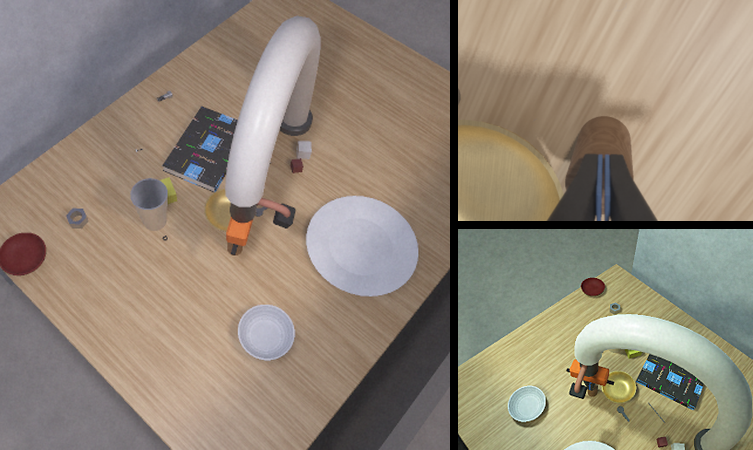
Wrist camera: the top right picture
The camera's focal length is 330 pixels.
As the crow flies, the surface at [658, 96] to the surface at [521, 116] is 0.084 metres.
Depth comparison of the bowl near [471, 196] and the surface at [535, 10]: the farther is the bowl near [471, 196].
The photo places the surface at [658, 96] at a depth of 0.191 metres.
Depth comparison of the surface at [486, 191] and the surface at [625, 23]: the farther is the surface at [486, 191].
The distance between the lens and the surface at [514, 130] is 0.202 metres.
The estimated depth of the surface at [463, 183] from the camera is 0.211 metres.
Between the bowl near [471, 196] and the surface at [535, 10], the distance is 0.128 metres.
